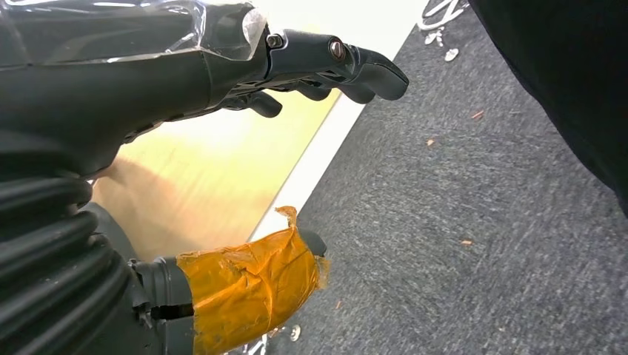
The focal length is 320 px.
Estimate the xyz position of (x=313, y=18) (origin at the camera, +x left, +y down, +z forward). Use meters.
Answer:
(0.001, -0.339, 0.669)

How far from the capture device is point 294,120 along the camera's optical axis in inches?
28.48

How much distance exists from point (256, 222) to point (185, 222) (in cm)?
17.5

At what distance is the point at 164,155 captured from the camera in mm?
725

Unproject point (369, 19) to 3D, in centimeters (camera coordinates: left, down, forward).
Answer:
(-11.8, -34.3, 68.2)

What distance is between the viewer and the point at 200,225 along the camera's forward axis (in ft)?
2.622

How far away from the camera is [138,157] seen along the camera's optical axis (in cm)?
72.4

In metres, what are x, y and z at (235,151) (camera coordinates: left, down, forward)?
(0.178, -0.066, 0.732)

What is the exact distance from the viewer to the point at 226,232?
812mm

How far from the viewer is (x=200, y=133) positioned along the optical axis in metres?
0.708

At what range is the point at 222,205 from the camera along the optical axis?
30.88 inches

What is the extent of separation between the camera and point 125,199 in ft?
2.492

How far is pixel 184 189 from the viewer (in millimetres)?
760
